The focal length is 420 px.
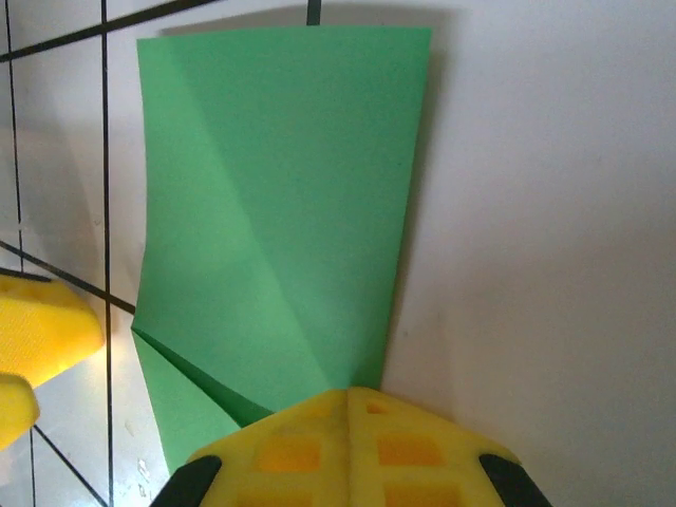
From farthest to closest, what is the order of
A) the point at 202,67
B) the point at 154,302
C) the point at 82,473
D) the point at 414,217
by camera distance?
1. the point at 82,473
2. the point at 154,302
3. the point at 202,67
4. the point at 414,217

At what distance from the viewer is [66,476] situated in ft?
0.711

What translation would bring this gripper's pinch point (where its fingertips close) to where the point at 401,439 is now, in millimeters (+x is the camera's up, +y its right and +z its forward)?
(4, 9, -23)

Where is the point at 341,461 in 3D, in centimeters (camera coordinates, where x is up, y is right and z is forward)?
(-3.0, 0.1, 6.2)

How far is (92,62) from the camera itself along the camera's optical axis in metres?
0.156

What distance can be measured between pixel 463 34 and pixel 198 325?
0.104 m

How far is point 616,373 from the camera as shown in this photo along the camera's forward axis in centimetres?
6.4

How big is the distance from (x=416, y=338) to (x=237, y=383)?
0.197 feet

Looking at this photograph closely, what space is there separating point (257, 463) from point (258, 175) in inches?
2.62

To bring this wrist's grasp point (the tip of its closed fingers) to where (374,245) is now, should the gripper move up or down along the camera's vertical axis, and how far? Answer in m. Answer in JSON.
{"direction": "up", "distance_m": 0.037}

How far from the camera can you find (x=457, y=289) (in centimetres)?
7.8

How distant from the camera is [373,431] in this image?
7.1cm

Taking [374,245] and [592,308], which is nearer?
[592,308]

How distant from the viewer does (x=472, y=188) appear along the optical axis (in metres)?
0.075

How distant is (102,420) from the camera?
181 mm

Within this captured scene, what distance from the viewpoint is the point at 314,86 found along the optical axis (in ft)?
0.296

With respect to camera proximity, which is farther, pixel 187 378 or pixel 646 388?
pixel 187 378

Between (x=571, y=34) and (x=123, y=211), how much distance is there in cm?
14.6

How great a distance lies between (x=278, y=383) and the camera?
0.109m

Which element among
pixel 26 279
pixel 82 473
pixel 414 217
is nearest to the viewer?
pixel 414 217

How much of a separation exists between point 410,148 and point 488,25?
2.4 cm

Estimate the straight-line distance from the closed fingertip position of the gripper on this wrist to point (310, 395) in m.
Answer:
0.013

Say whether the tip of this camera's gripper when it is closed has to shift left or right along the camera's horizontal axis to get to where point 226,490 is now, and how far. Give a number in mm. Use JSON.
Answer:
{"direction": "left", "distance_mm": 17}

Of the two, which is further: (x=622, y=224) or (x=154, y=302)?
(x=154, y=302)

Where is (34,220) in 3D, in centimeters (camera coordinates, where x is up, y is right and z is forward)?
(1.9, -15.3, 20.8)

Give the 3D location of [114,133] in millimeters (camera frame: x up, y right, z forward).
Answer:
(45, -81, 151)
